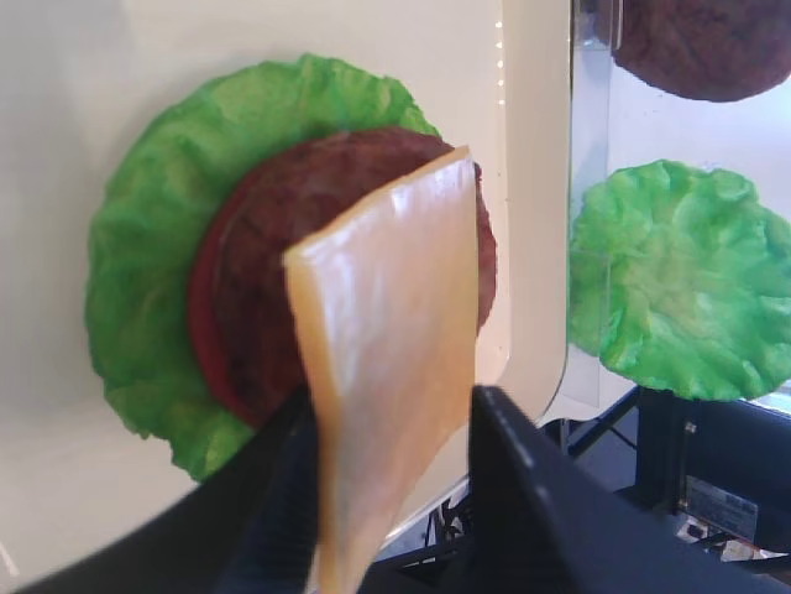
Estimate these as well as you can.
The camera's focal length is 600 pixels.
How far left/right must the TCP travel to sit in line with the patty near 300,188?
left: 2.3 centimeters

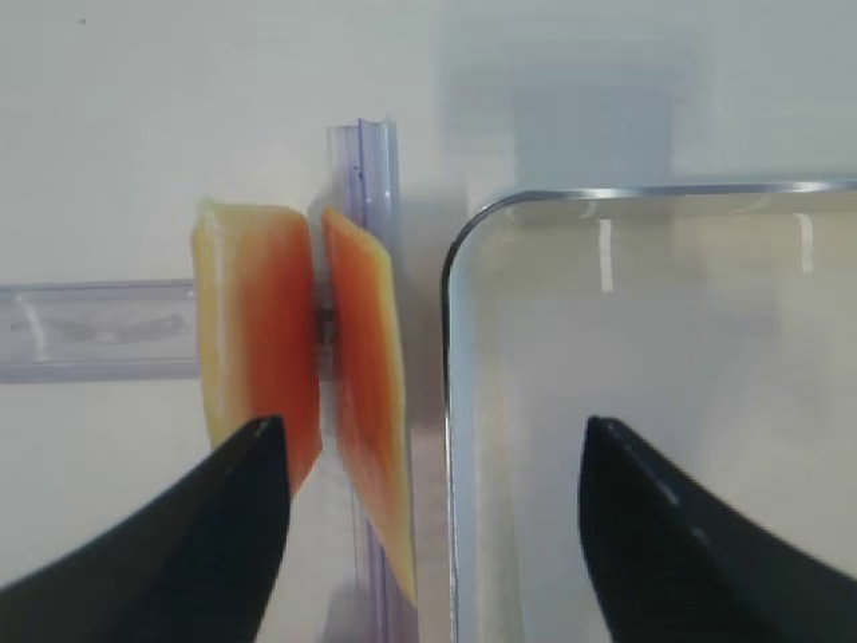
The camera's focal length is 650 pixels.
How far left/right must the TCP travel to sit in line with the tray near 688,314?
right: 8.9 centimeters

